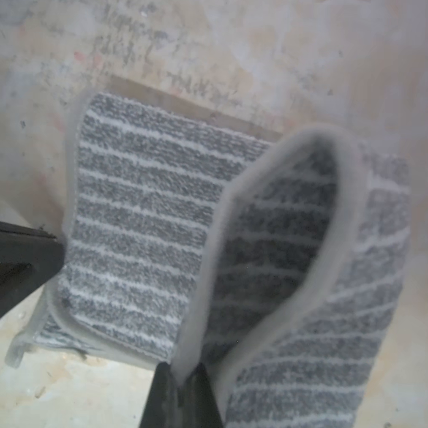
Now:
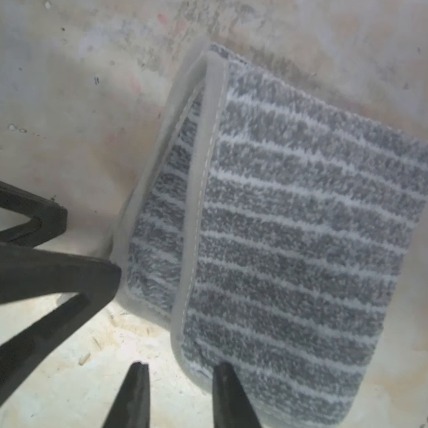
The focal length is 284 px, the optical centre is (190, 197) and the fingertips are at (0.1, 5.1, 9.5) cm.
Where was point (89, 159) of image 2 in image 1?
[24, 200]
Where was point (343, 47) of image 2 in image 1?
[261, 60]
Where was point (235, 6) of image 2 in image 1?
[148, 34]
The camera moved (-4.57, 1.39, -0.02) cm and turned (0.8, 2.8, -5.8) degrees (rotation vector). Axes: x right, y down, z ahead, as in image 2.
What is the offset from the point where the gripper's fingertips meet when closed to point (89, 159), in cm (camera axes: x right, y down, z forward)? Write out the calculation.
Same point in image 1: (24, 200)
Lens distortion: small
Corrected for the turn = (24, 200) rotated by (-0.8, -2.8, 5.8) degrees = (5, 186)
Disparity in x = 5 - 89 = -84 px
Pixels from centre = 5 - 190 = -185 px
Depth = (focal length × move right - pixels from centre × move ahead) / disparity = (284 × (-4.57) - (-185) × (-0.02)) / (-84) = (-1297.88 - 3.7) / (-84) = -1301.58 / (-84) = 15.5 cm
Right of the camera = (x - centre x) × depth / focal length = (89 - 190) × 15.5 / 284 = -5.5 cm
Down from the camera = (y - centre y) × depth / focal length = (159 - 197) × 15.5 / 284 = -2.1 cm
From the fingertips = (right, down, depth) - fingertips = (-5.5, -2.1, 15.5) - (0.1, 5.1, 9.5) = (-5.6, -7.2, 6.0) cm
Would closing now pinch that exact spot? no
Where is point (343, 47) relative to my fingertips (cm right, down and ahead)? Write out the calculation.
Same point in image 1: (261, 60)
Lens distortion: small
Corrected for the turn = (261, 60) rotated by (-0.8, -2.8, 5.8) degrees = (259, 73)
Disparity in x = 259 - 343 = -84 px
Pixels from centre = 259 - 190 = 69 px
Depth = (focal length × move right - pixels from centre × move ahead) / disparity = (284 × (-4.57) - 69 × (-0.02)) / (-84) = (-1297.88 - (-1.38)) / (-84) = -1296.5 / (-84) = 15.4 cm
Right of the camera ≈ 8.3 cm
Down from the camera ≈ -7.6 cm
From the fingertips = (right, down, depth) - fingertips = (8.3, -7.6, 15.4) - (0.1, 5.1, 9.5) = (8.2, -12.7, 5.9) cm
Would closing now pinch that exact spot? no
